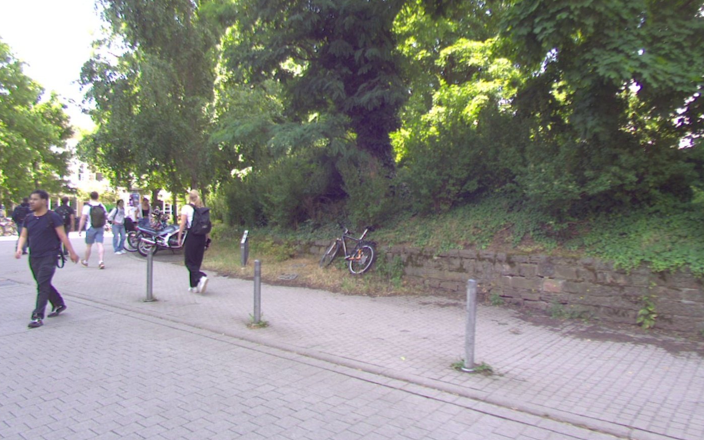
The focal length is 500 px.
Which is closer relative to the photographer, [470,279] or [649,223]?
[649,223]

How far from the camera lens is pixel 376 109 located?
36.7 ft

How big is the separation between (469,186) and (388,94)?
274 cm

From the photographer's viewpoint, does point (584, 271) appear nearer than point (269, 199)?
Yes

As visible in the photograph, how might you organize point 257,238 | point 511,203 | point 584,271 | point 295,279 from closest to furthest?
point 584,271
point 511,203
point 295,279
point 257,238

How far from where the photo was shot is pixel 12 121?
36756 mm

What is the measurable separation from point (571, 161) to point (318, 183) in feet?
26.6

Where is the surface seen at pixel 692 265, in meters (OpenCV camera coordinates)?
(3.78, 0.49, 5.44)

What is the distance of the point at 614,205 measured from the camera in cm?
709

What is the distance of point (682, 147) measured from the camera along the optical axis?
731 centimetres

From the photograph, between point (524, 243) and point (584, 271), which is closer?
point (584, 271)

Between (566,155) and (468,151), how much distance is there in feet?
11.9

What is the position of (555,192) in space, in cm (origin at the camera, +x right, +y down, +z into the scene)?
(278, -36, 673)

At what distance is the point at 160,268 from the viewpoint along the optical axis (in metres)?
12.5

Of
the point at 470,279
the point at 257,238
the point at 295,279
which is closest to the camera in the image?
the point at 470,279

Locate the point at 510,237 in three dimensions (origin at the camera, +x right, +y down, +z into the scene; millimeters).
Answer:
(2512, 272, 7852)

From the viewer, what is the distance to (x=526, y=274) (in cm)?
706

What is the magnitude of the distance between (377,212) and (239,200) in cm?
799

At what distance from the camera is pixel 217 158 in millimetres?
16693

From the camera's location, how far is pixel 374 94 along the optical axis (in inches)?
400

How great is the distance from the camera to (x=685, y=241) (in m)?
5.83

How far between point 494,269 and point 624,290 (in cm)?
192

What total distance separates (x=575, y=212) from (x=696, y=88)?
219 centimetres
